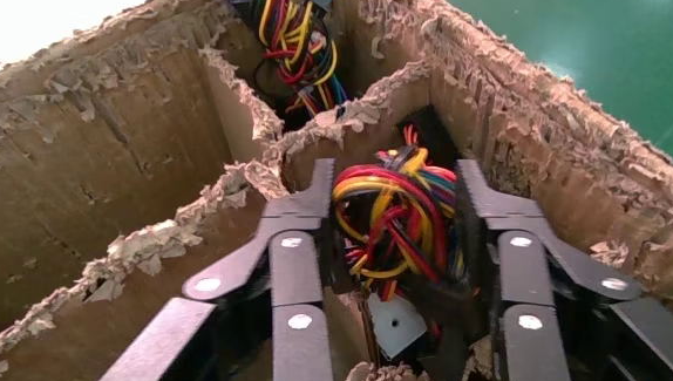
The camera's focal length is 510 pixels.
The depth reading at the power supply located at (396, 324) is 193 millimetres.
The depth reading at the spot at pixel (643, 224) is 168 millimetres.
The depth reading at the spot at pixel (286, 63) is 251 millimetres.
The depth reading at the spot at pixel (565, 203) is 194 millimetres.
